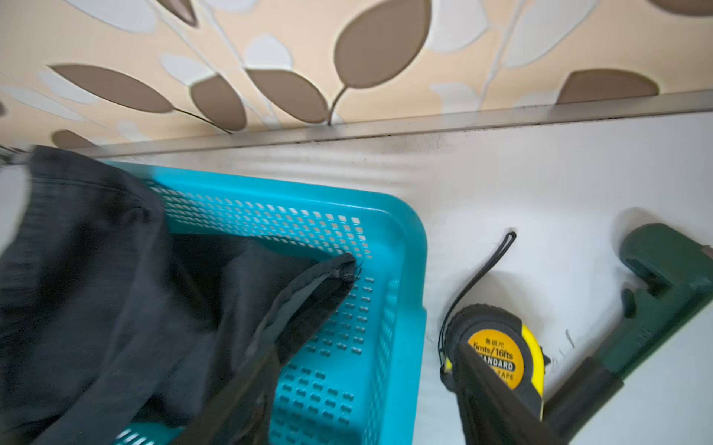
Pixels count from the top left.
If this photo were cut into a left photo and a right photo, which one, right or left, would the dark tool handle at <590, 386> mostly be missing from?

Left.

Which direction of camera yaw, right or left, would bring the cloth at <152, 325> closer to the middle of the image?

Left.

